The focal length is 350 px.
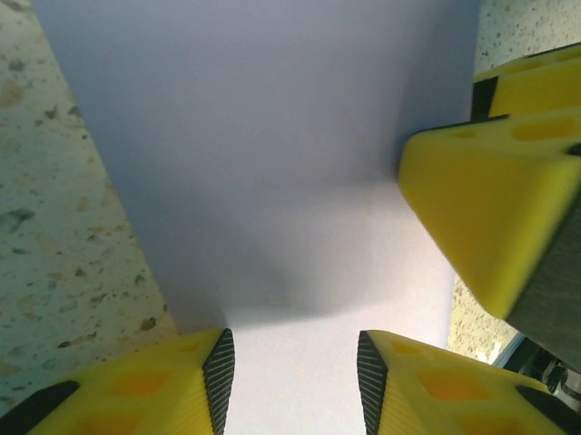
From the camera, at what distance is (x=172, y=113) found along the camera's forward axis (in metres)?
0.07

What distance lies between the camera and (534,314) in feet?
0.22

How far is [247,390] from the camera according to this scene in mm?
107

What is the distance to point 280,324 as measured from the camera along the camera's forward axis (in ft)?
0.34

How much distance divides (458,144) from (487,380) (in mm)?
45

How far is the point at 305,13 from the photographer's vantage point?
0.254ft

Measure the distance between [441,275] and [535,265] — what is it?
79 mm

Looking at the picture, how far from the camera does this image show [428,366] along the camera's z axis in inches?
2.71

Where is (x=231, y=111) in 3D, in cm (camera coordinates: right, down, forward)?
(-1.3, -2.3, 7.7)

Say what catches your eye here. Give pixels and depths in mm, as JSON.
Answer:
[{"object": "paper sheet", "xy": [271, 162], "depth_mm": 86}, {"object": "table", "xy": [64, 227], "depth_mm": 68}]

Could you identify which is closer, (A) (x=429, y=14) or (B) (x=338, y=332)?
(A) (x=429, y=14)

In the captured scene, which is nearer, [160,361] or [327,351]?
[160,361]

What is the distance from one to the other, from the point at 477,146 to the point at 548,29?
163 mm

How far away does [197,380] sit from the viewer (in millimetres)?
65

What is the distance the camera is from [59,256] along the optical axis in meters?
0.07

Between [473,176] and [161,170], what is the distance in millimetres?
63

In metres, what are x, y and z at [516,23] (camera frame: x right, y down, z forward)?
(0.100, -0.086, 0.154)

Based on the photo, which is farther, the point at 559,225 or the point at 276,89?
the point at 276,89
